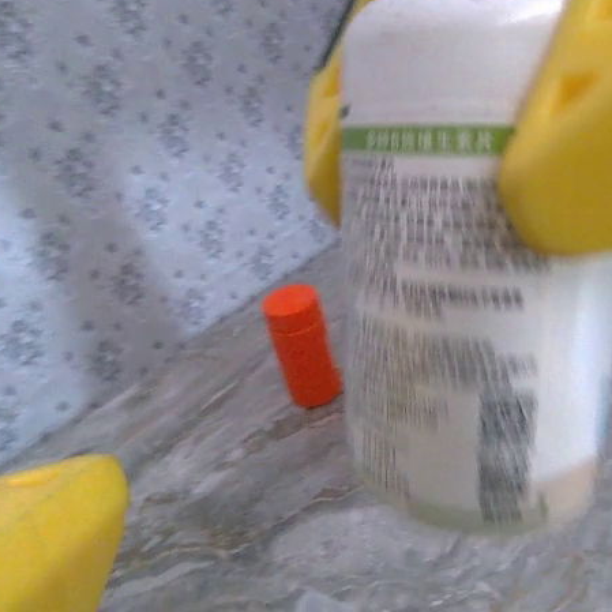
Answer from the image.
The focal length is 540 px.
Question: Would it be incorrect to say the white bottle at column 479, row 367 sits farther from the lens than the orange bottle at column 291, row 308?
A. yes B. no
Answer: A. yes

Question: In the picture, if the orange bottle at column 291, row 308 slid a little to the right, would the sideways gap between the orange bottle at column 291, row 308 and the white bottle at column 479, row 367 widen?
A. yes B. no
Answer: B. no

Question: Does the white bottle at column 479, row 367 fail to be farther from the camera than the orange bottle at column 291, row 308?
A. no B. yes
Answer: B. yes

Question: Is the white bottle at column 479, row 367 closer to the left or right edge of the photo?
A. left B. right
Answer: B. right

